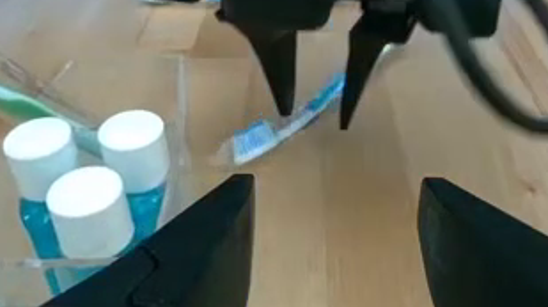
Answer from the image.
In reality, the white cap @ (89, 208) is 2.1 centimetres wide.
